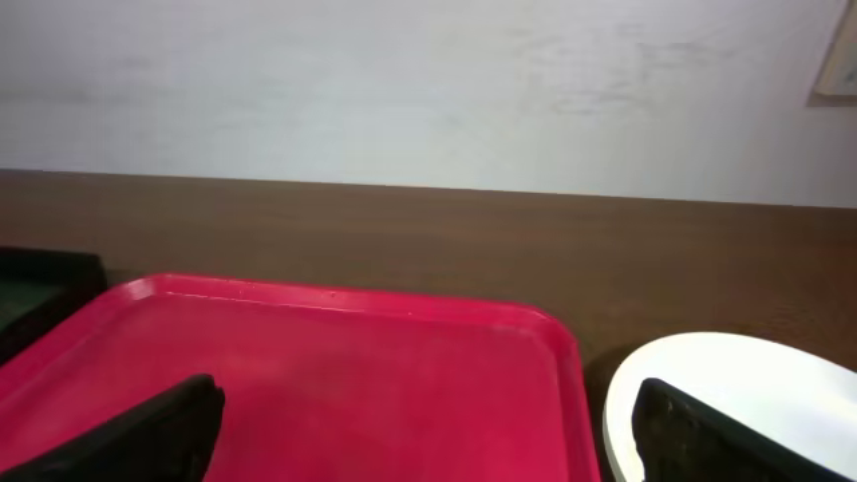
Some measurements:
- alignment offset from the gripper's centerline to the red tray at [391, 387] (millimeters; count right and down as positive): -24, 153
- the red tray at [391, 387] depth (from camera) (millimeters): 308
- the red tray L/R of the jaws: left
